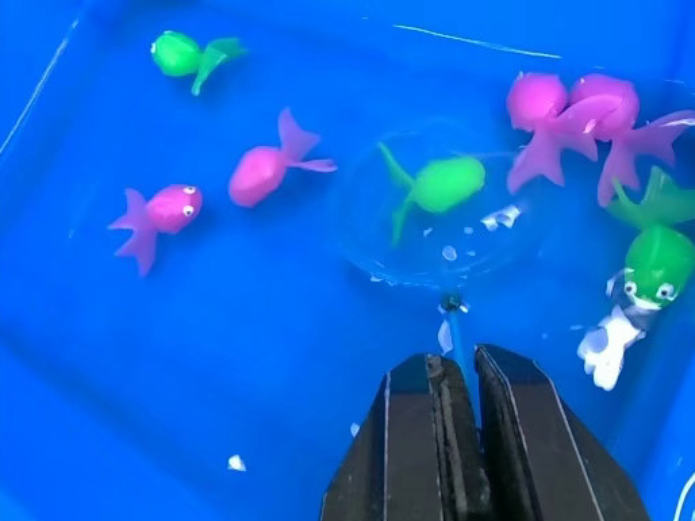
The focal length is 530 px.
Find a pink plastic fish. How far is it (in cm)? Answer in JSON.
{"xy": [260, 172], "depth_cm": 18.3}
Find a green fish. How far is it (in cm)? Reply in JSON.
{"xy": [444, 183], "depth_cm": 16.2}
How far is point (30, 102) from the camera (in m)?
0.229
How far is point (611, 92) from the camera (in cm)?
15.1
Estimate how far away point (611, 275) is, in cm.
15.2
